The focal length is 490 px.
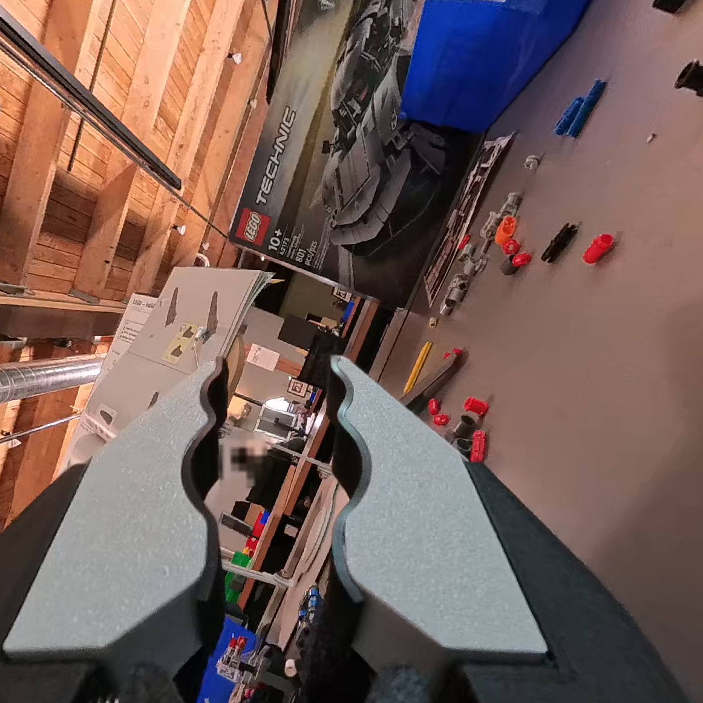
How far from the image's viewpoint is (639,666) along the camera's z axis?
0.062 m

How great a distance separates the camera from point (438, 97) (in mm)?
556

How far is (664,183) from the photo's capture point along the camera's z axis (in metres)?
0.169

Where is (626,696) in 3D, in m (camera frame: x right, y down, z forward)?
(0.032, 0.041, 0.058)

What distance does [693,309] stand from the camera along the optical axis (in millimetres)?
127

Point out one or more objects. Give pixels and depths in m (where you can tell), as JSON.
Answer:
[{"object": "blue tray", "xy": [515, 23], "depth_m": 0.394}, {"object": "open instruction booklet", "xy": [175, 337], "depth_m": 0.561}, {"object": "yellow axle", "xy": [417, 367]}]

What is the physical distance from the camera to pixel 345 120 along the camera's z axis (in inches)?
25.97

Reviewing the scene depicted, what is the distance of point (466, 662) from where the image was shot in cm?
5.9

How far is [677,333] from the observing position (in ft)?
0.420

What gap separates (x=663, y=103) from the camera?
0.198 m
